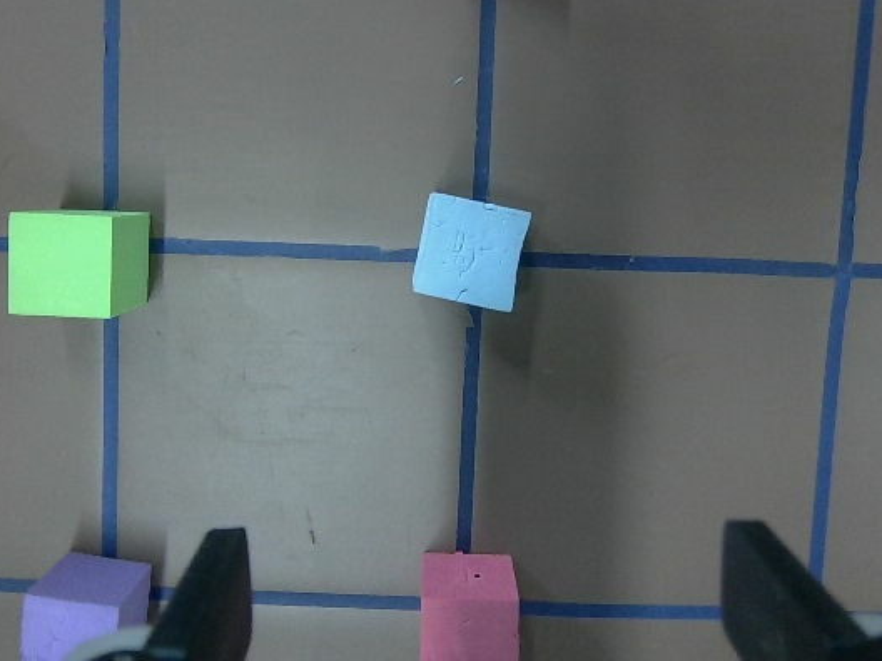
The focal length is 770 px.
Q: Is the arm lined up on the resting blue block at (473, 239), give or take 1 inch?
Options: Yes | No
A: No
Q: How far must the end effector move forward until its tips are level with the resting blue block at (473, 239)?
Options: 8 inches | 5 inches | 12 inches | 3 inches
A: 12 inches
